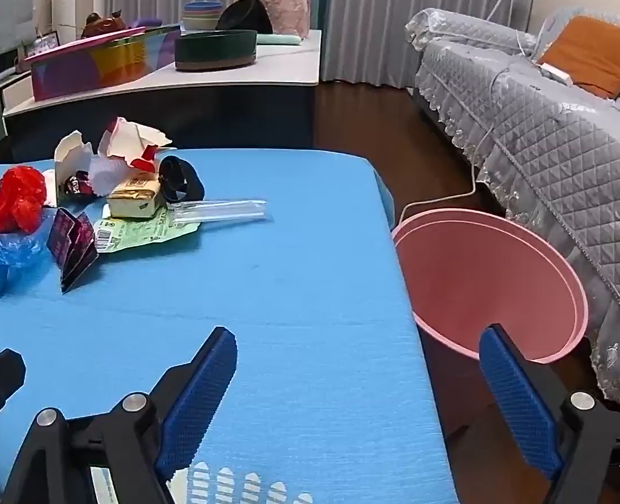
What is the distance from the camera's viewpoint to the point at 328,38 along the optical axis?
195.9cm

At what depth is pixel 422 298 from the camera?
0.500 meters

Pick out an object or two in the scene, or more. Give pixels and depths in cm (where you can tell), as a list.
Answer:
- white cable (442,200)
- pink bin (487,282): 46.4 cm

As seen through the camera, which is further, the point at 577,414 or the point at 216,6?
the point at 216,6

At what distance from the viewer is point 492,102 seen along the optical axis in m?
0.858

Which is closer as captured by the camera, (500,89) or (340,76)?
(500,89)

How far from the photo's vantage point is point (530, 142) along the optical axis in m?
0.690

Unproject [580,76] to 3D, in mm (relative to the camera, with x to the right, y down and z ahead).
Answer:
(1049, -704, 938)

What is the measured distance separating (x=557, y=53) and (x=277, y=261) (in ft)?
5.284

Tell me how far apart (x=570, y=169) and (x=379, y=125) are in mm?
1099

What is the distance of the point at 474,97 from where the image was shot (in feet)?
3.208

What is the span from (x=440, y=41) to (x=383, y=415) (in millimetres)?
1729

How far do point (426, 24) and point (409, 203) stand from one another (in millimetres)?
1123

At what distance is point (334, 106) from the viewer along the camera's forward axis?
68.88 inches

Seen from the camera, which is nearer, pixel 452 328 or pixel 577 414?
pixel 577 414

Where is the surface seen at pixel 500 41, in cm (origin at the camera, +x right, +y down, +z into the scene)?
(98.0, -113.3, 140.2)

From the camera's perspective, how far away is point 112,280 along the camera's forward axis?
27.9 centimetres

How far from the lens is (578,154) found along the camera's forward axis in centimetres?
51.9
